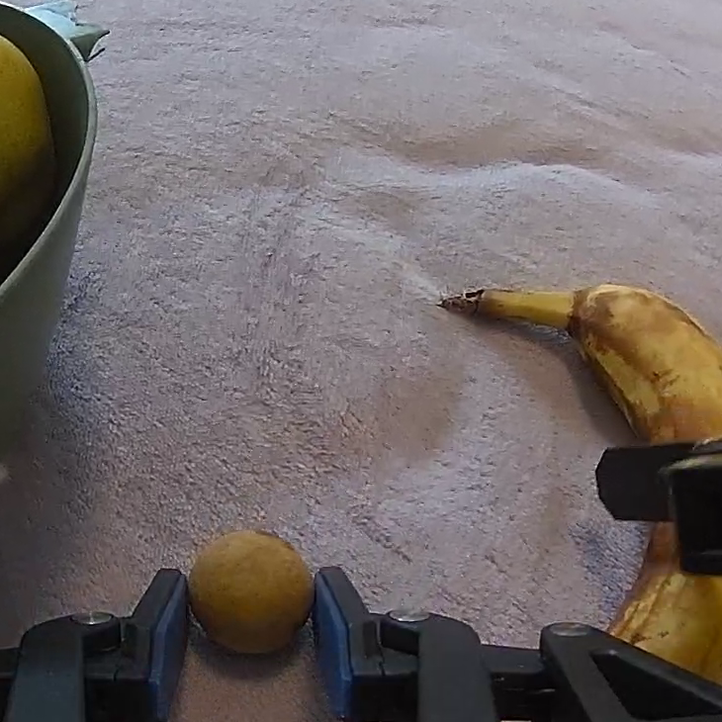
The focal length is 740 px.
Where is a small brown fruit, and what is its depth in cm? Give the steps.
Location: (249, 589)
Opposite edges: (251, 530), (251, 655)
Apparent size = 655 - 530 = 125 px
True size: about 2.6 cm
Distance from the camera = focal length * true size / apparent size = 740 * 2.6 / 125 = 15.4 cm
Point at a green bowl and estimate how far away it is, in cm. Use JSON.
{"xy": [15, 385], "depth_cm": 13.6}
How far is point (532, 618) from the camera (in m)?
0.170
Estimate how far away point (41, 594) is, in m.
0.164
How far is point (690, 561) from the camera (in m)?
0.110
